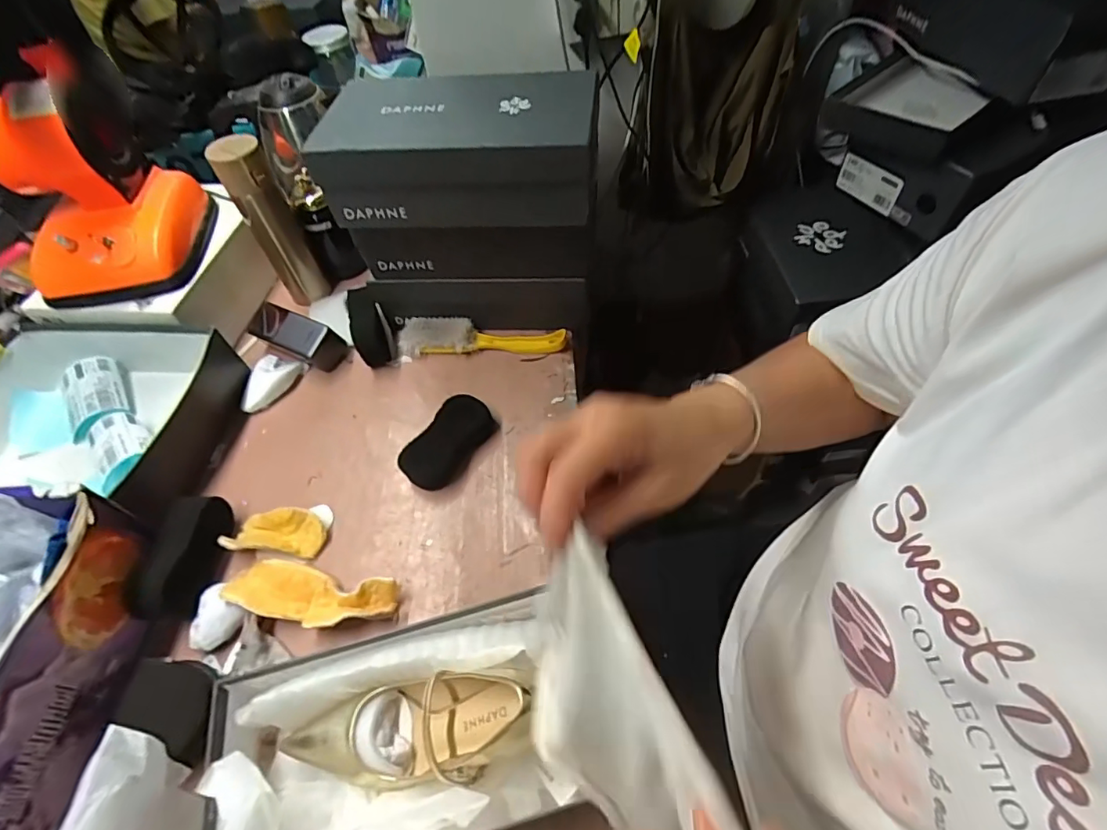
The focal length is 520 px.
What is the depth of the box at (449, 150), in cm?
59.3
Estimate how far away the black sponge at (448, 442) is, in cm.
63.5
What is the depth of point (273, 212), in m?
0.708
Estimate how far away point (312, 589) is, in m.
0.519
